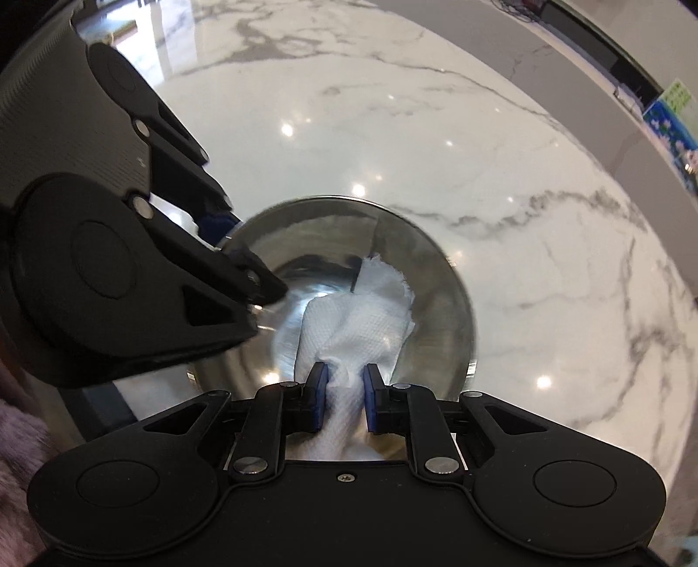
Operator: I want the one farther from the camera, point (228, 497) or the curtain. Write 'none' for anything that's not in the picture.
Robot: none
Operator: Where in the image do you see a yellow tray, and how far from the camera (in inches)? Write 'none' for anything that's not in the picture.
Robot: none
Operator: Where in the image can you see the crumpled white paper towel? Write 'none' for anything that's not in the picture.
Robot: (361, 322)
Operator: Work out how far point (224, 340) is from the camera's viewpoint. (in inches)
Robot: about 3.3in
